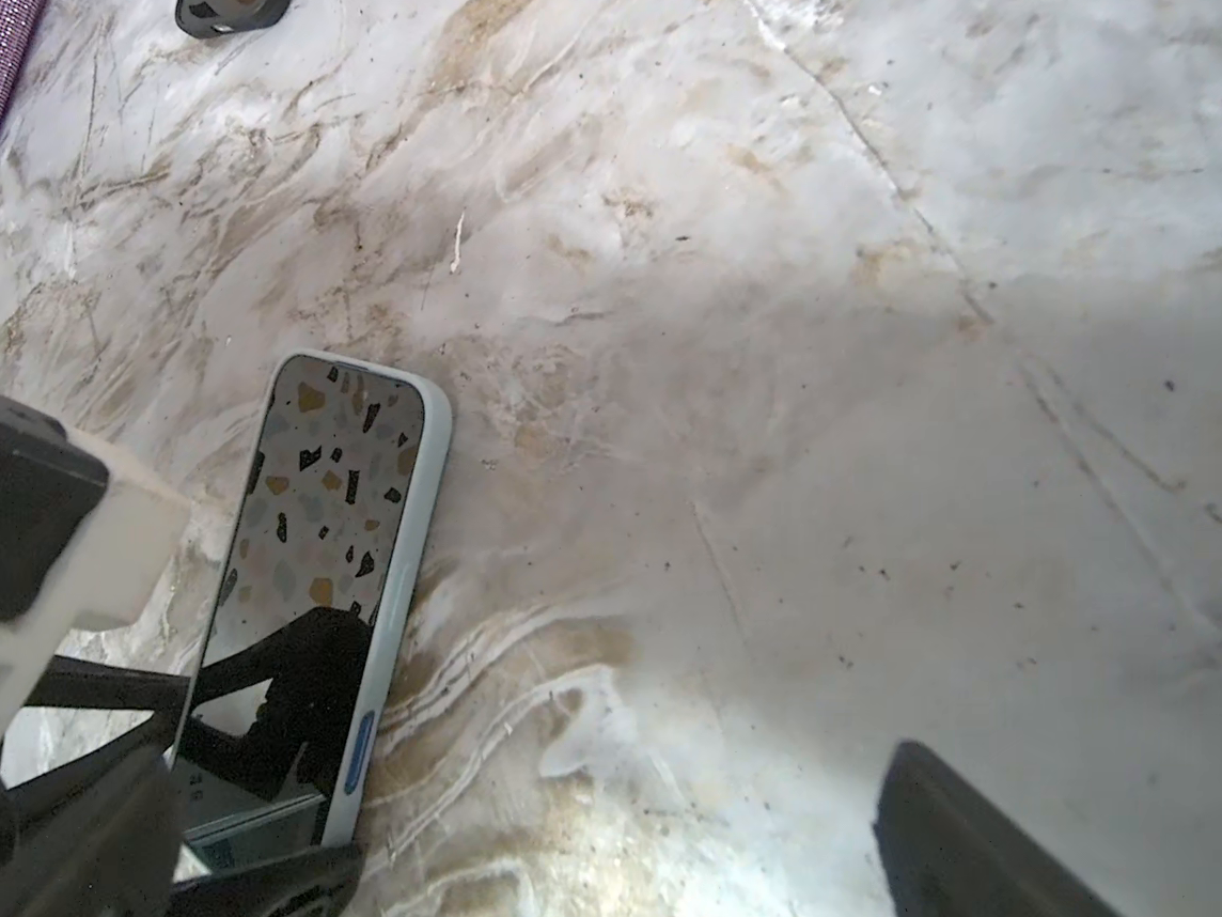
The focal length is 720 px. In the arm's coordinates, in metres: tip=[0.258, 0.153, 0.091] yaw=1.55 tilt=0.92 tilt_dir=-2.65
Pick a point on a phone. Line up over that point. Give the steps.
Phone: pixel (270, 750)
Where the gripper would land: (714, 716)
Gap right in the image ≈ -0.130 m
Gap up in the image ≈ -0.015 m
Image right, in the arm's axes = (cos(yaw), sin(yaw)) = (cos(1.55), sin(1.55)) = (0.021, 1.000)
Image up, in the arm's axes = (-sin(yaw), cos(yaw)) = (-1.000, 0.021)
Move = gap right × image right + gap up × image up = -0.130 × (0.021, 1.000) + (-0.015) × (-1.000, 0.021) = (0.012, -0.130) m
Goal = tip + move = (0.258, 0.153) + (0.012, -0.130) = (0.270, 0.023) m
Distance to move = √(0.012² + (-0.130)²) = 0.131 m
Already lined up (within 0.02 m)? 0.131 ≥ 0.02, so no
